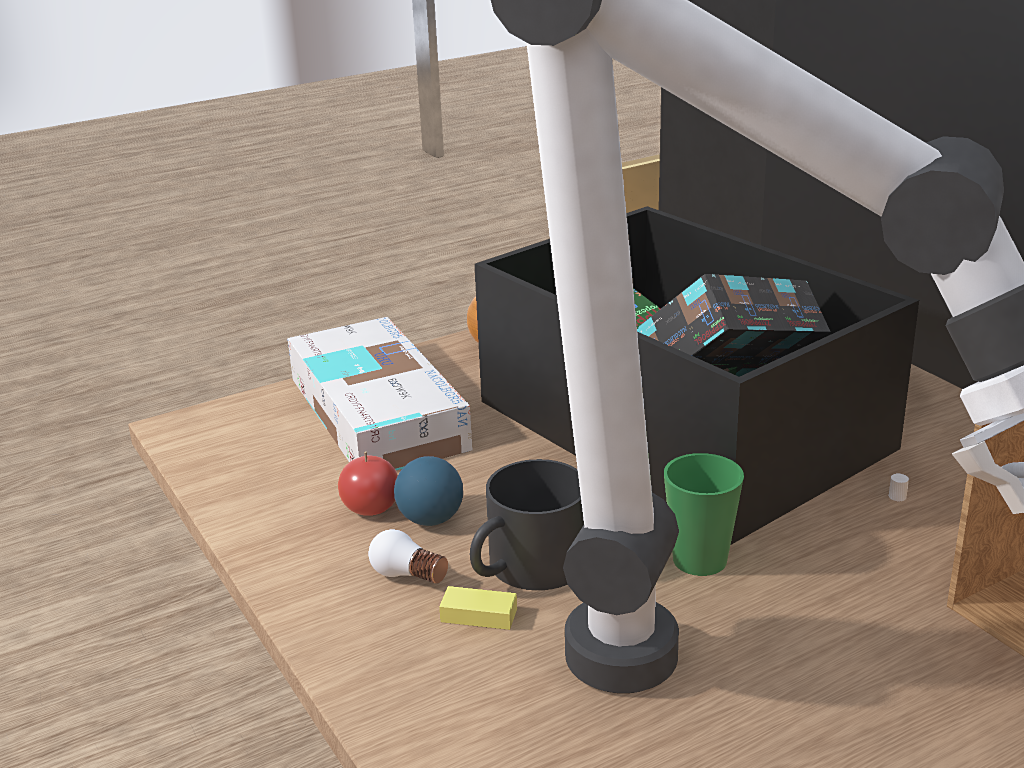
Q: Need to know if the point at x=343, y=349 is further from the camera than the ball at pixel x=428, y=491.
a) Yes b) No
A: a
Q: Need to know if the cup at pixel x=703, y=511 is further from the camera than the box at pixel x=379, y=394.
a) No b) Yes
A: a
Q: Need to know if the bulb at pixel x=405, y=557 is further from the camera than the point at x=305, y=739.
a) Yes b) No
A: b
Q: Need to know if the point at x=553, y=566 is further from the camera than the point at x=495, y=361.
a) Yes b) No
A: b
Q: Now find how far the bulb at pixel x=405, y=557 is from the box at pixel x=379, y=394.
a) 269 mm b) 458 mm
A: a
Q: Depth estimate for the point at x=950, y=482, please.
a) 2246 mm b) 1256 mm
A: b
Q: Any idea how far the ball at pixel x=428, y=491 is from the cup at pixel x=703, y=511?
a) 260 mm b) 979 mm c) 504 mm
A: a
